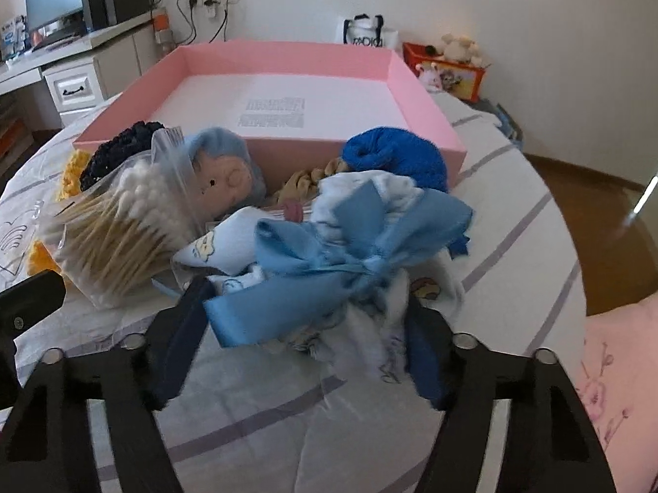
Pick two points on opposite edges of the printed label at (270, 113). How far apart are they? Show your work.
Actual size ~ 6.8 cm
Edge pixels: (242, 113), (304, 113)
Size in the image = 304 - 242 = 62 px
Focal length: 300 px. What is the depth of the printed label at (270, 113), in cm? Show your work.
Depth = focal length * actual size / size in the image = 300 * 6.8 / 62 = 32.9 cm
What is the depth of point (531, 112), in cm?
136.0
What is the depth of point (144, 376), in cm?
6.2
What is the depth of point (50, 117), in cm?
175.4
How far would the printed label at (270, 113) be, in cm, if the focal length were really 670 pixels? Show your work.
Depth = focal length * actual size / size in the image = 670 * 6.8 / 62 = 73.5 cm
